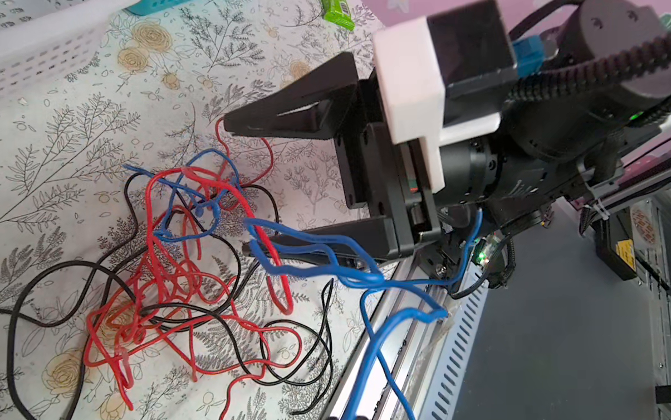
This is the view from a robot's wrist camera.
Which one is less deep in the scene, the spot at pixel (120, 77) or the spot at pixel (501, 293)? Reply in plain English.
Comparing the spot at pixel (120, 77) and the spot at pixel (501, 293), the smaller distance from the camera belongs to the spot at pixel (120, 77).
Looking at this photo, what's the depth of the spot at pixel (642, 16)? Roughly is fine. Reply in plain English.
The distance between the lens and the spot at pixel (642, 16) is 184 millimetres.
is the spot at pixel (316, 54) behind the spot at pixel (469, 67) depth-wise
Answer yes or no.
Yes
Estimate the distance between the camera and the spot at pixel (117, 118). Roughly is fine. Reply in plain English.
The picture puts the spot at pixel (117, 118) at a depth of 358 millimetres.
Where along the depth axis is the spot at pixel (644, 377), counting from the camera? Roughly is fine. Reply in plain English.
By my estimate, the spot at pixel (644, 377) is 585 millimetres from the camera.
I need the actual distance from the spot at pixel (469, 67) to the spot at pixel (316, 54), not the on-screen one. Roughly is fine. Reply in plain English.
Straight-line distance, the spot at pixel (469, 67) to the spot at pixel (316, 54): 436 millimetres.
